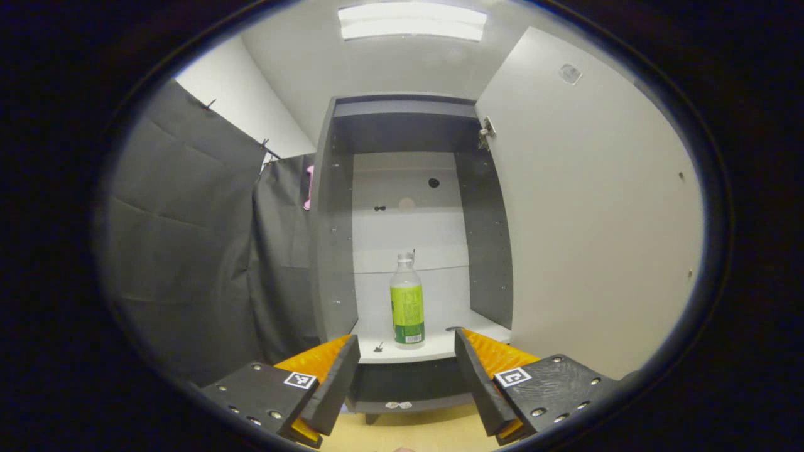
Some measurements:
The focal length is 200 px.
How wide is the bottle from the gripper's point of view? Answer in centimetres. Leave out the unit.
6.1
